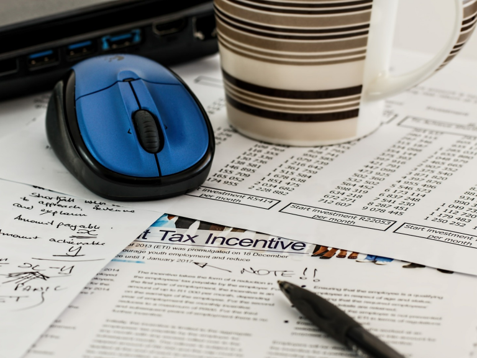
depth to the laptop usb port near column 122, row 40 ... 43.0 centimetres
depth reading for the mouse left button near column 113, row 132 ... 34.6 centimetres
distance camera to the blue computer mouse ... 34.5 centimetres
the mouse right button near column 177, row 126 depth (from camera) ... 35.3 centimetres
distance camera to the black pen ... 28.5 centimetres
